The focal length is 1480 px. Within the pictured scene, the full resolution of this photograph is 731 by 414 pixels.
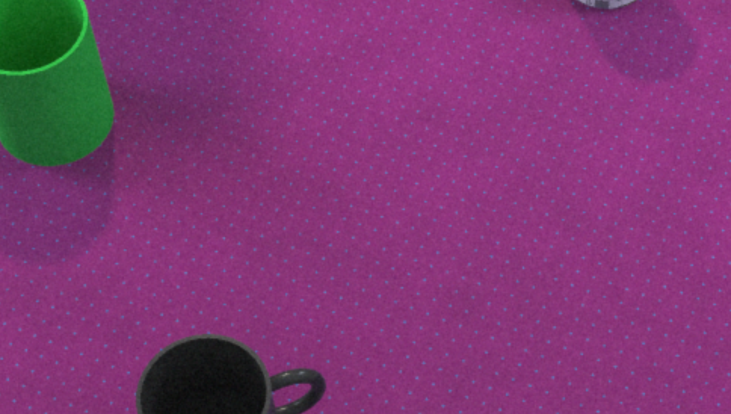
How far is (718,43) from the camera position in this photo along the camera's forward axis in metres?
1.191

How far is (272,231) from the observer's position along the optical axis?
1.104 meters

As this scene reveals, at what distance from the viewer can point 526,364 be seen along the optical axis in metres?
1.041

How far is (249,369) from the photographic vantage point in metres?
0.982

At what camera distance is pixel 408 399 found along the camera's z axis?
1028mm

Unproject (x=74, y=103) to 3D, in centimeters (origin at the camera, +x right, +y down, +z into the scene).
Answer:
(-21.2, -7.5, 109.2)

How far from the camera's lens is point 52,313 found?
42.15 inches

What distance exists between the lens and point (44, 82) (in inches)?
41.59

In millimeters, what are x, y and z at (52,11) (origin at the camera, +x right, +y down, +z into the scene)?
(-234, -146, 1120)

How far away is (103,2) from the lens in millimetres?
1226

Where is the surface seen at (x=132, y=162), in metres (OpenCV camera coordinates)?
(-0.178, -0.034, 1.140)

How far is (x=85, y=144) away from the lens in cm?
113.4
